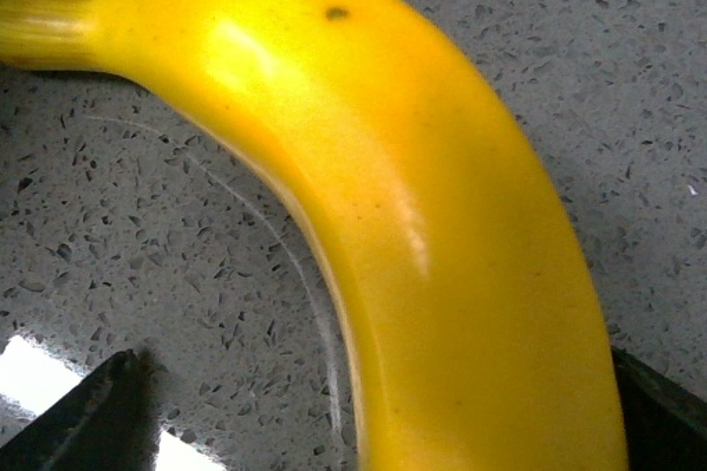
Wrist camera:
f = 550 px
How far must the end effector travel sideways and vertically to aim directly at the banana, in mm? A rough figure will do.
8 mm to the right, 38 mm up
